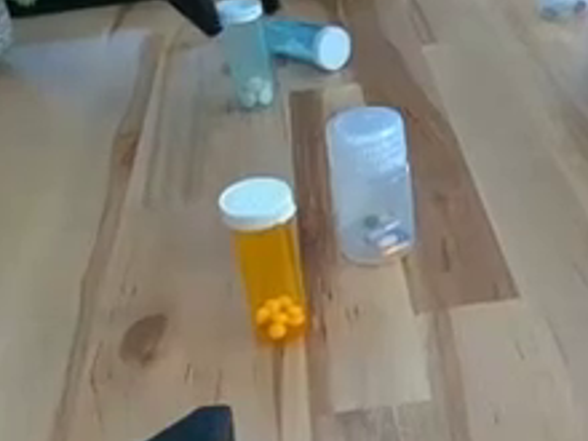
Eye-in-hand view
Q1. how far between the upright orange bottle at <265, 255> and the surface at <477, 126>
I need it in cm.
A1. 20.1 centimetres

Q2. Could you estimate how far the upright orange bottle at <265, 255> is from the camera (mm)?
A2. 318 millimetres

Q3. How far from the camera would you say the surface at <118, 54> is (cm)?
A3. 63.8 centimetres

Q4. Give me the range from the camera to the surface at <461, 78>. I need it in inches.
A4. 20.7 inches

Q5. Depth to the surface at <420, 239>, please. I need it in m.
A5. 0.389 metres

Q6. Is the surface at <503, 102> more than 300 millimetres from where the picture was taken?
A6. Yes

